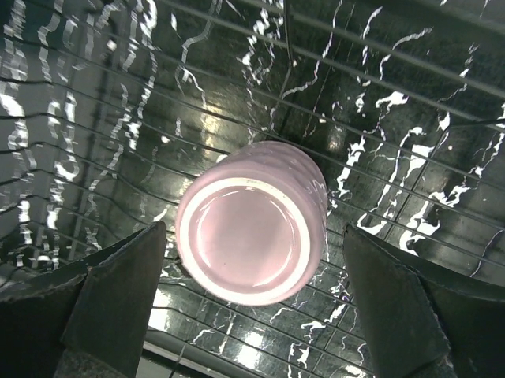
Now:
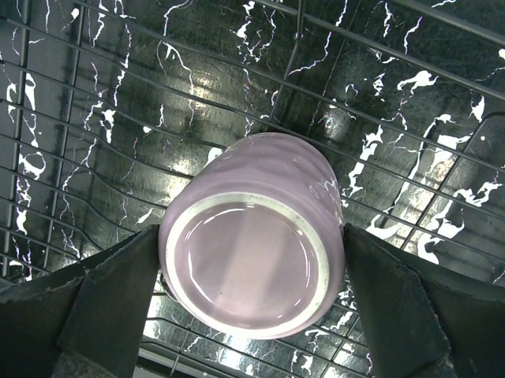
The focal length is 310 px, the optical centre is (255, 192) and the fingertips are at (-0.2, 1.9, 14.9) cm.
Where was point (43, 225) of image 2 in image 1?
[71, 222]
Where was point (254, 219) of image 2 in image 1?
[252, 199]
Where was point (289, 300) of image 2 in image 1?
[279, 268]
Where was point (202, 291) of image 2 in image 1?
[209, 262]
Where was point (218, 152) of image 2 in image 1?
[224, 157]
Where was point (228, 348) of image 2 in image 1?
[231, 341]
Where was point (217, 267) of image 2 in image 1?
[222, 241]
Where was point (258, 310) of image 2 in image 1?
[254, 278]
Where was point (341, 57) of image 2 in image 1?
[328, 80]
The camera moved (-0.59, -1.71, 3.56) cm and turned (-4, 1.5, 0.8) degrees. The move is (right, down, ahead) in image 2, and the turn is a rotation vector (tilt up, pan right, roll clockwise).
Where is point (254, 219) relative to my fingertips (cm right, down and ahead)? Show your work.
Same point in image 1: (252, 199)
Lens distortion: small
Without the rotation = (252, 199) rotated by (4, -1.5, -0.8) degrees = (244, 177)
Shift in y = 177 − 219 = -42 px
Pixels from centre = 177 − 192 = -15 px
Depth = (focal length × move down − pixels from centre × move ahead) ÷ shift = (310 × (-1.71) − (-15) × 3.56) ÷ (-42) = (-530.1 − (-53.4)) ÷ (-42) = -476.7 ÷ (-42) = 11.3 cm
Right of the camera = (x − centre x) × depth ÷ focal length = (254 − 255) × 11.3 ÷ 310 = 0.0 cm
Down from the camera = (y − centre y) × depth ÷ focal length = (219 − 192) × 11.3 ÷ 310 = 1.0 cm
Offset = (right, down, depth) − fingertips = (0.0, 1.0, 11.3) − (-0.2, 1.9, 14.9) = (0.2, -0.9, -3.6) cm
Would the fingertips close on that exact spot? no
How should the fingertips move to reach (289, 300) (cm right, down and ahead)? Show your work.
Same point in image 1: (279, 268)
Lens distortion: small
Without the rotation = (279, 268) rotated by (4, -1.5, -0.8) degrees = (271, 245)
Shift in y = 245 − 300 = -55 px
Pixels from centre = 245 − 192 = 53 px
Depth = (focal length × move down − pixels from centre × move ahead) ÷ shift = (310 × (-1.71) − 53 × 3.56) ÷ (-55) = (-530.1 − 188.68) ÷ (-55) = -718.78 ÷ (-55) = 13.1 cm
Right of the camera = (x − centre x) × depth ÷ focal length = (289 − 255) × 13.1 ÷ 310 = 1.4 cm
Down from the camera = (y − centre y) × depth ÷ focal length = (300 − 192) × 13.1 ÷ 310 = 4.6 cm
Offset = (right, down, depth) − fingertips = (1.4, 4.6, 13.1) − (-0.2, 1.9, 14.9) = (1.6, 2.7, -1.8) cm
Would the fingertips close on that exact spot? maybe
